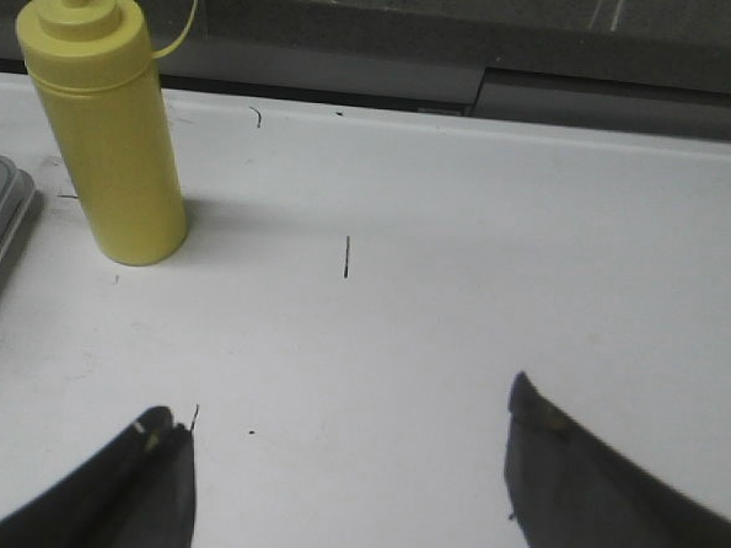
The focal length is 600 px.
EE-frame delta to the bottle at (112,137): Left 4.7 inches; up 1.2 inches; forward 8.9 inches
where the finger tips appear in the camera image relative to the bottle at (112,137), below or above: Below
